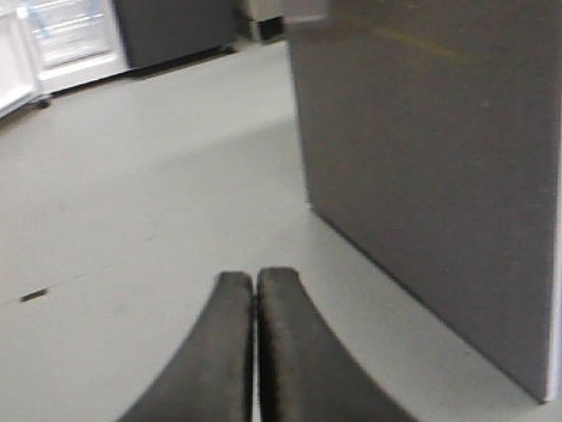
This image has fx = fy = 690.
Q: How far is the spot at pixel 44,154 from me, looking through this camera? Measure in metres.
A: 2.280 m or so.
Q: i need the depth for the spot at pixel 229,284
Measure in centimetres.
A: Roughly 12.2 cm from the viewpoint.
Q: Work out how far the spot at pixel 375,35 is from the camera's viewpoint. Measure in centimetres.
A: That's 125.2 cm.
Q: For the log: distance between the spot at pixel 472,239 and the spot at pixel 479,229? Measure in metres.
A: Best guess: 0.033 m.
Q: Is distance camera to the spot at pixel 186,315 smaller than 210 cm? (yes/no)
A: yes
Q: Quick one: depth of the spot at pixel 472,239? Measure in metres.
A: 1.239 m.
